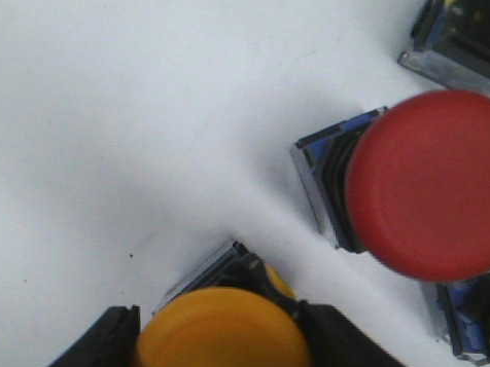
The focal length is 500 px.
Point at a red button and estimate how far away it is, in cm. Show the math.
Pixel: (444, 192)
Opposite edges: (444, 90), (444, 280)
Size in pixels = 280 − 90 = 190 px
Real size ≈ 3.7 cm
Depth = focal length × real size / size in pixels = 500 × 3.7 / 190 = 9.7 cm
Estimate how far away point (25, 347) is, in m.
0.177
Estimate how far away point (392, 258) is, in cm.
10.1
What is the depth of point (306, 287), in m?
0.179
